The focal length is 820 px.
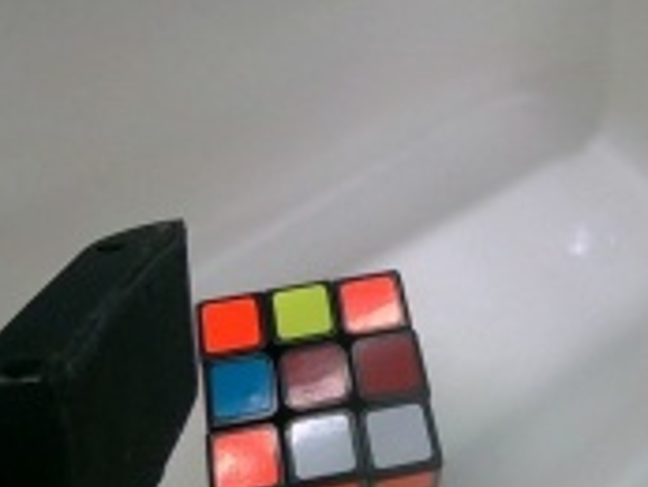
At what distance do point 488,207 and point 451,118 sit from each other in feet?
0.13

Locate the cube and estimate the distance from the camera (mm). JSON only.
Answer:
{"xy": [320, 410], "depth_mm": 204}

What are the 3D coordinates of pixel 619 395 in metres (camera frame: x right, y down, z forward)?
(0.099, 0.051, 0.266)

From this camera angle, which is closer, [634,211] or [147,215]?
[147,215]

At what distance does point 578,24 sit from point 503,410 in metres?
0.15

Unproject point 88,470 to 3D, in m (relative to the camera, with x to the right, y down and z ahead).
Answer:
(-0.020, 0.020, 0.073)

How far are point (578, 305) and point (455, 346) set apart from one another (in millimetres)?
48

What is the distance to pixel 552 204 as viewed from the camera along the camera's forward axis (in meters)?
0.31

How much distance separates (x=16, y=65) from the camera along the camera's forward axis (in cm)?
19.9

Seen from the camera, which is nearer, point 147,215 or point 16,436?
point 16,436

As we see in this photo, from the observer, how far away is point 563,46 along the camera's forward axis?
30.7 cm

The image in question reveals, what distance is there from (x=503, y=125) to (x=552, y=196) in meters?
0.04

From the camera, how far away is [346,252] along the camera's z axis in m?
0.30

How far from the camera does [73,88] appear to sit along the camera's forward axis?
213 millimetres

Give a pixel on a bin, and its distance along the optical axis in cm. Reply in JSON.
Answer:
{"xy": [155, 5], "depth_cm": 21.2}

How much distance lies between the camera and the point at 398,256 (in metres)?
0.30

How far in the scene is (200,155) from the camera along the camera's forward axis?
0.851 feet

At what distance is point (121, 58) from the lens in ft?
0.71

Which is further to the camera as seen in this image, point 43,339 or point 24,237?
point 24,237
